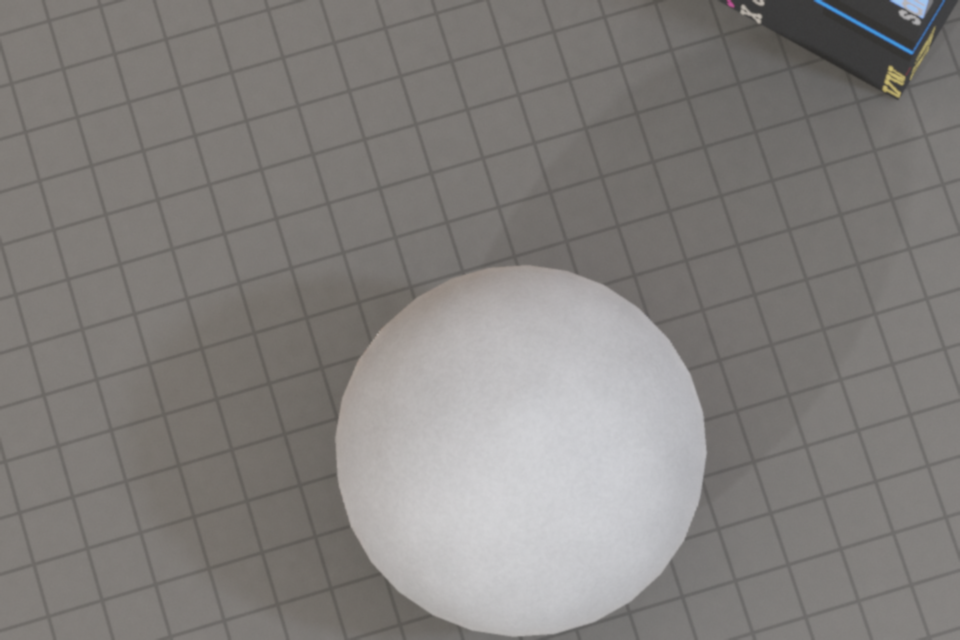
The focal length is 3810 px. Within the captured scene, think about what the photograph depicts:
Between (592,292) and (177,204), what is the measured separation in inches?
3.96

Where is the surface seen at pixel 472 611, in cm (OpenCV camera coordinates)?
(-0.1, 5.1, 67.0)

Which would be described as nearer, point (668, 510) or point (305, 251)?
point (668, 510)

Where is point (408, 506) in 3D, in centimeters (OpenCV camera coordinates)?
(-1.2, 3.2, 66.1)

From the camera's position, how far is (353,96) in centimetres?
74.1

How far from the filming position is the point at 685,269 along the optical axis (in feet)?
2.397

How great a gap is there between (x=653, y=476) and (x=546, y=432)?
22 mm

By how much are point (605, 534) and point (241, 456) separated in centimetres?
9.1

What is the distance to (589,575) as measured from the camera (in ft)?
2.176

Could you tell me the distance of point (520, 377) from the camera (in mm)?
656

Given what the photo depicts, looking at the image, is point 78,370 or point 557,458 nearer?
point 557,458

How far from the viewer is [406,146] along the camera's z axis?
738mm

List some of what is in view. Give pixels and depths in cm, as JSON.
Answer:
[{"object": "ball", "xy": [520, 451], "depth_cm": 65.3}]

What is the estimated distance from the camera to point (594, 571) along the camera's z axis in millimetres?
663

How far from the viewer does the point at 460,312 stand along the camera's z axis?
2.189 ft

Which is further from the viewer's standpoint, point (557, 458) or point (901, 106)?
point (901, 106)

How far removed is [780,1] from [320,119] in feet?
0.301

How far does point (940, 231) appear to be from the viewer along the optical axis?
73.2 cm
